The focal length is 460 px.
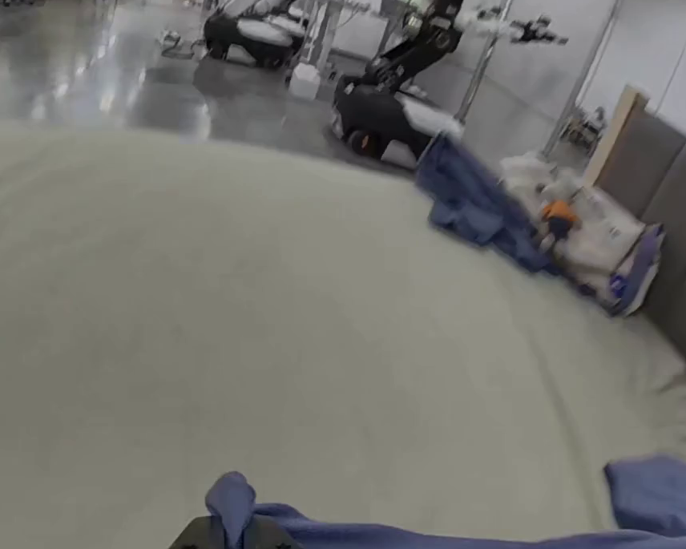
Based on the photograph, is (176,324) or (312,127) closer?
(176,324)

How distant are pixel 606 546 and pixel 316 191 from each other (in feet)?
1.859

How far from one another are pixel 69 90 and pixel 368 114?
1708 millimetres

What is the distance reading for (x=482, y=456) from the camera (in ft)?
1.196

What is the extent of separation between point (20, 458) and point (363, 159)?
2303 millimetres

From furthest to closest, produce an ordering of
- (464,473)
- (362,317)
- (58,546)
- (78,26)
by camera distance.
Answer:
1. (78,26)
2. (362,317)
3. (464,473)
4. (58,546)

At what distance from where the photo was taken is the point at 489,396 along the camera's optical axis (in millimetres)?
433

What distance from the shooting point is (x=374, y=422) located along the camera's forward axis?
1.146 ft

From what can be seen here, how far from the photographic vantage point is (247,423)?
11.86 inches

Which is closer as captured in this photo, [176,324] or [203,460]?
[203,460]

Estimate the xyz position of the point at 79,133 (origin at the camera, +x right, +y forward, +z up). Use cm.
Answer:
(-37.8, 58.2, 22.4)

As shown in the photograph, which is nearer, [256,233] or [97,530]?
[97,530]

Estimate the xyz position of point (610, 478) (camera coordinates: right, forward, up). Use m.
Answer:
(0.294, 0.405, -0.197)

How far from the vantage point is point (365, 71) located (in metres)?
2.375

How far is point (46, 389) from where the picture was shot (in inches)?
9.98

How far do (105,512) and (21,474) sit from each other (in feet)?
0.190

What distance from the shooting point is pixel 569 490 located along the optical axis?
1.215 feet

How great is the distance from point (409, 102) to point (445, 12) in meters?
0.529

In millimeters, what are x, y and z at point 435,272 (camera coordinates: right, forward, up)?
(121, 594, 3)

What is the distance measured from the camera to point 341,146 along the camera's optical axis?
2.458 meters

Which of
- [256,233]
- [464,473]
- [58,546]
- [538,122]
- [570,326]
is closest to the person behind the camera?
[58,546]

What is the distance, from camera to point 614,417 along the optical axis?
49.6 cm

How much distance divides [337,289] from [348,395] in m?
0.142
